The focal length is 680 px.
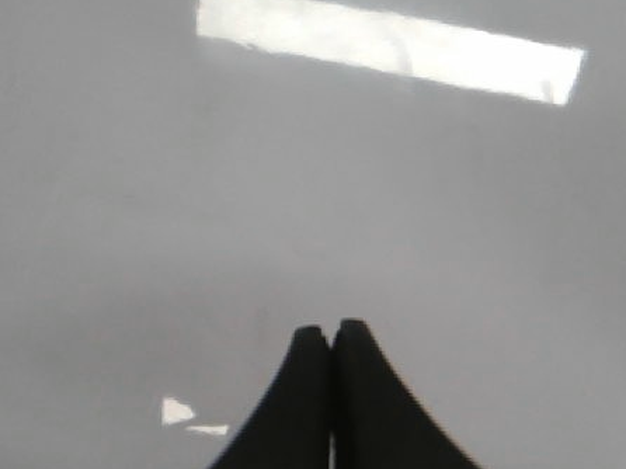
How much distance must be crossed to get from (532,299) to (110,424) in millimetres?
127

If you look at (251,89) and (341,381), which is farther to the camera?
(251,89)

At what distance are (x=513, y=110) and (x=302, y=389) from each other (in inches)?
6.07

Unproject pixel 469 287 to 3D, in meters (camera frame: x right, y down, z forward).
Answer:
(0.047, 0.016, 0.207)

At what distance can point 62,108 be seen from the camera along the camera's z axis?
0.203 metres

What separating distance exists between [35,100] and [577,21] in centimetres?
17.4

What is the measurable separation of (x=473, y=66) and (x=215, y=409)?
0.132m

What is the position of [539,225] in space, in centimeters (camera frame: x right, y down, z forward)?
(7.0, -0.3, 21.1)

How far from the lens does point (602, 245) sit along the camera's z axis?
0.690 feet

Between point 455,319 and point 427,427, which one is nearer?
point 427,427

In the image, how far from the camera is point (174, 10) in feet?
0.698

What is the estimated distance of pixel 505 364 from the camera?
203 millimetres

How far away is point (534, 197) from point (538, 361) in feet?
0.163

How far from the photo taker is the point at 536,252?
20.9 cm

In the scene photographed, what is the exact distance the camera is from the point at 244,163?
21.0 centimetres

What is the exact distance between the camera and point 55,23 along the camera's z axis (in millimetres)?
207

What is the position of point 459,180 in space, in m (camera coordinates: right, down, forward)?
(0.046, -0.017, 0.213)

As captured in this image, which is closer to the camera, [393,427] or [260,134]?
[393,427]

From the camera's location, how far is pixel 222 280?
0.205 metres

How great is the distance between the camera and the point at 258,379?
7.94 inches
